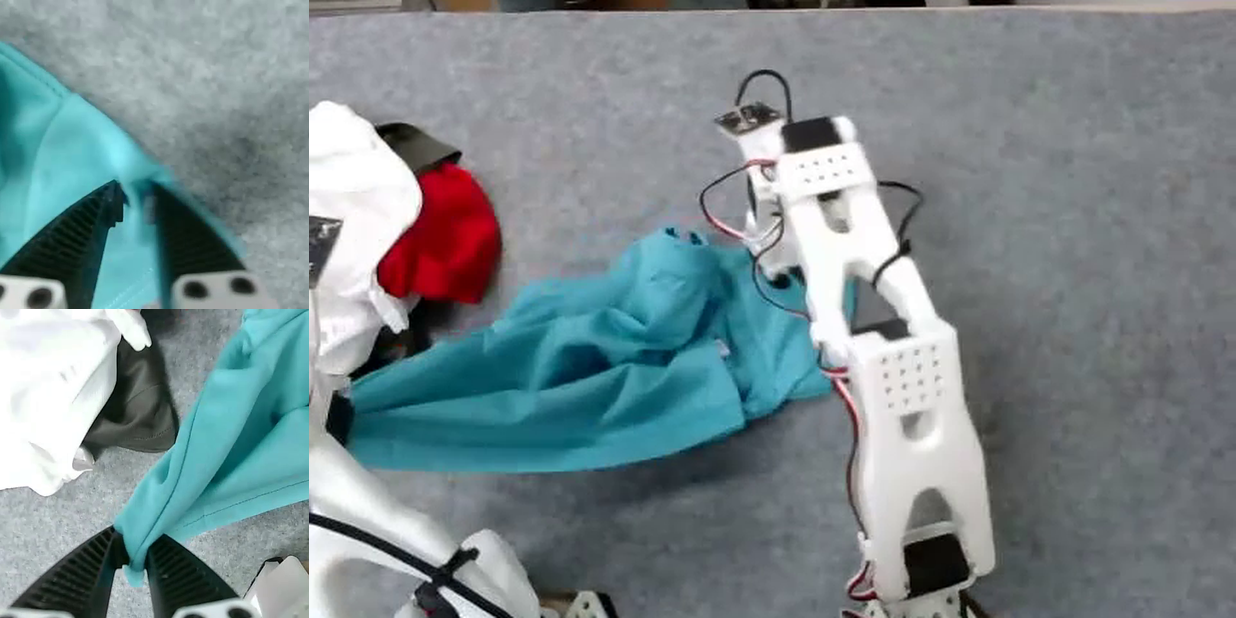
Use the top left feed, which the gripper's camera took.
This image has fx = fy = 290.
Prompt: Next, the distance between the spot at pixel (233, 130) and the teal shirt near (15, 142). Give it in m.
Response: The estimated distance from the teal shirt near (15, 142) to the spot at pixel (233, 130) is 0.084 metres.

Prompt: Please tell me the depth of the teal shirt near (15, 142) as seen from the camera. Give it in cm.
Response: In this image, the depth of the teal shirt near (15, 142) is roughly 11.3 centimetres.

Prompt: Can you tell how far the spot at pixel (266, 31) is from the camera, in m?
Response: Seen from the camera, the spot at pixel (266, 31) lies at a depth of 0.090 metres.

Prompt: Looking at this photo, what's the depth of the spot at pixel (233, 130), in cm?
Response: The spot at pixel (233, 130) appears at a camera distance of 10.8 centimetres.

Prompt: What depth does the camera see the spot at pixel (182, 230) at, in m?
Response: The camera sees the spot at pixel (182, 230) at a depth of 0.099 metres.

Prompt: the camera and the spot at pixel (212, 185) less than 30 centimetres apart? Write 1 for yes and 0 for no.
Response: 1

